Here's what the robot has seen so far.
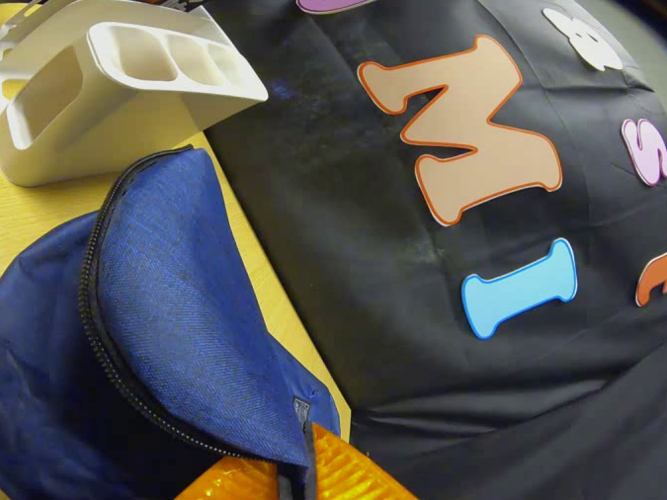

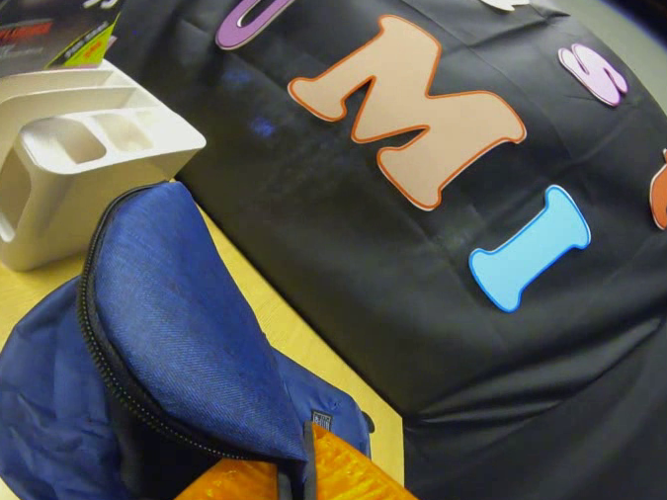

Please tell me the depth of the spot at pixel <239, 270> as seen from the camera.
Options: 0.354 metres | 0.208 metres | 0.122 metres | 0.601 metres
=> 0.601 metres
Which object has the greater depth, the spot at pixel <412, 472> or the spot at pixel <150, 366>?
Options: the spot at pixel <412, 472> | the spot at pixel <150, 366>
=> the spot at pixel <412, 472>
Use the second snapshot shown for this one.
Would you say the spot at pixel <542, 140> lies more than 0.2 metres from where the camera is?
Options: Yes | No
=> Yes
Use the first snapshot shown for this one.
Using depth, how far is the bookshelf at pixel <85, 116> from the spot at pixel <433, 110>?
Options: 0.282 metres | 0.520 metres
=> 0.520 metres
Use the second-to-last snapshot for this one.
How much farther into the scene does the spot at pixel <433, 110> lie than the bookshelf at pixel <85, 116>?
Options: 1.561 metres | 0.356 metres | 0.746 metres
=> 0.356 metres
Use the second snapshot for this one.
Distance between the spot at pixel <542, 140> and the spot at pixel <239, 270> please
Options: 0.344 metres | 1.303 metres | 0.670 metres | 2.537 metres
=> 0.670 metres
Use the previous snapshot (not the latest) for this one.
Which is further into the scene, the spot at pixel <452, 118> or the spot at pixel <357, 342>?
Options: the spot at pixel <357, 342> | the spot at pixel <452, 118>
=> the spot at pixel <357, 342>
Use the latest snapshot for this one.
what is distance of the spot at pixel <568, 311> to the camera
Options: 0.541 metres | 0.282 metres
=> 0.541 metres
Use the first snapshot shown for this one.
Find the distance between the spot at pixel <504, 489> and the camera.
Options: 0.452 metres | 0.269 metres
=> 0.452 metres
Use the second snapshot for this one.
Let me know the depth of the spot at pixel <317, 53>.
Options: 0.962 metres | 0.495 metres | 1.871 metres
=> 0.495 metres
